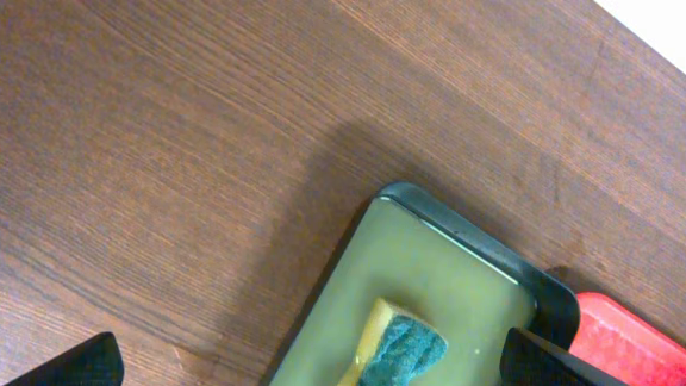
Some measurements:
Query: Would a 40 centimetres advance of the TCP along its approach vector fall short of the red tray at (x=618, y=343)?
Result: Nope
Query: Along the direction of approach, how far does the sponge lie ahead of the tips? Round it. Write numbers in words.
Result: Thirteen centimetres
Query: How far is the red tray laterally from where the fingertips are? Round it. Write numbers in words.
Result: Right by twenty-seven centimetres
